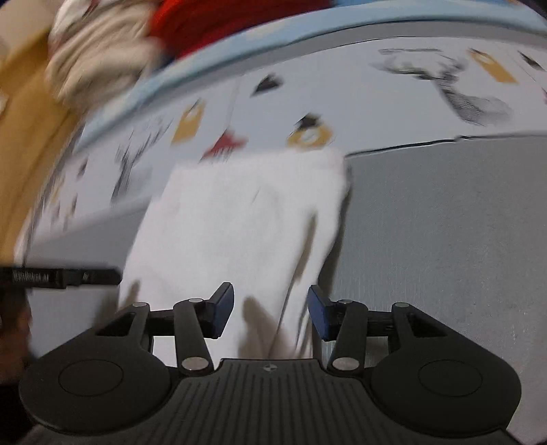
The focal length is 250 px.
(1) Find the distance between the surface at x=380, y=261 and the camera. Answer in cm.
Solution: Its depth is about 21 cm.
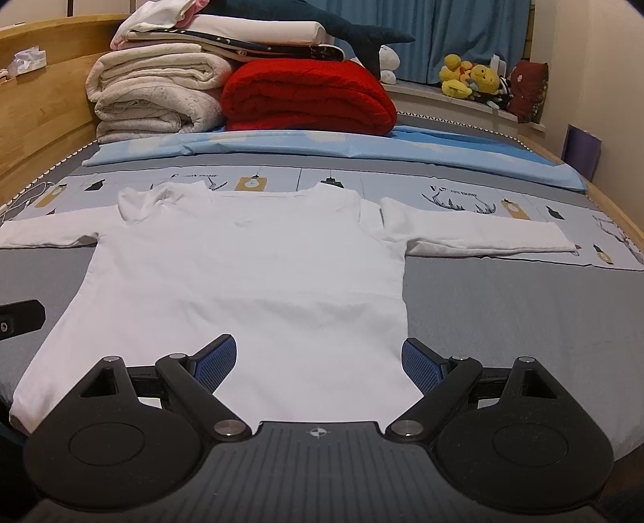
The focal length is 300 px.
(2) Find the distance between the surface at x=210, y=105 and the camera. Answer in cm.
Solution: Its depth is about 85 cm.
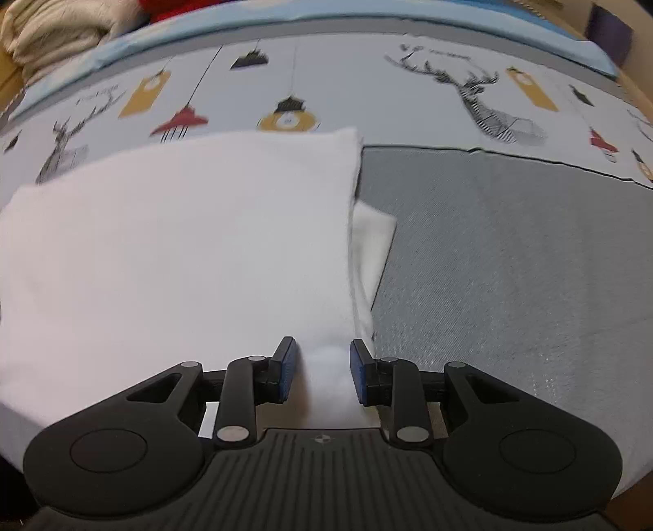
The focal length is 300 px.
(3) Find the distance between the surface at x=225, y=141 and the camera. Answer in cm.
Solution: Its depth is about 28 cm.
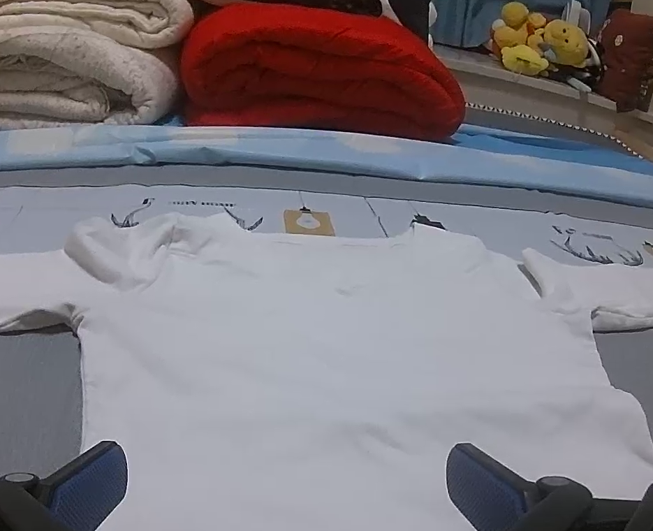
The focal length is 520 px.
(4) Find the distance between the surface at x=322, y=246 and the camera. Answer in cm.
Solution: Its depth is about 60 cm.
